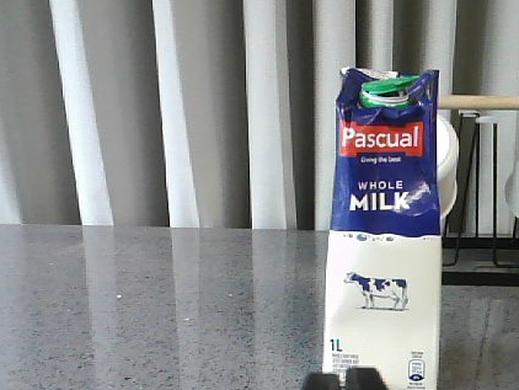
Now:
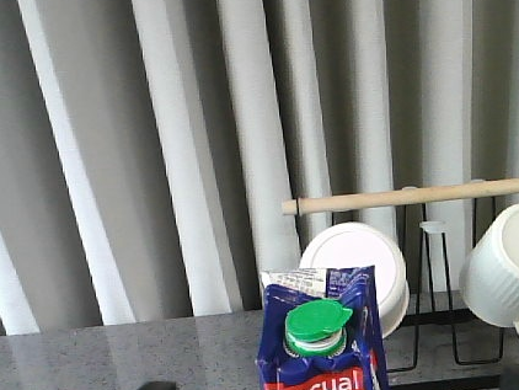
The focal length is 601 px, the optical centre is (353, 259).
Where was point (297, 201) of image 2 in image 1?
hidden
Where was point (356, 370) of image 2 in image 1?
[417, 126]
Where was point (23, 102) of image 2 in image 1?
[134, 14]
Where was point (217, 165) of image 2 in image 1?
[292, 87]
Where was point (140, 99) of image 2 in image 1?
[234, 22]
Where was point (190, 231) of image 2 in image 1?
[260, 145]
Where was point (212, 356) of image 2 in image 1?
[267, 249]
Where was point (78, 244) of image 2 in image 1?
[158, 152]
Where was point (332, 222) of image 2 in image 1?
hidden
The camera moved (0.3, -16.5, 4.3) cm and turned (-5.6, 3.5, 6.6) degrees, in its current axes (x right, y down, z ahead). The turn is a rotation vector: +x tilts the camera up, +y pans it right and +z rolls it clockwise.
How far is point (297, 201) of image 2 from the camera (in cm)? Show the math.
Match in image 1: hidden, so can't triangulate
Depth by eye ≈ 53.0 cm
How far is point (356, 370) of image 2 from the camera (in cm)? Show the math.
Match in image 1: (417, 126)
Lens distortion: small
Without the rotation = (417, 126) rotated by (5.6, -3.5, -6.6) degrees = (362, 59)
Disparity in y = 59 − 370 = -311 px
Pixels from centre = 59 − 259 = -200 px
Depth = (focal length × move down − pixels from centre × move ahead) / disparity = (601 × (-16.5) − (-200) × 4.3) / (-311) = (-9916.5 − (-860)) / (-311) = -9056.5 / (-311) = 29.1 cm
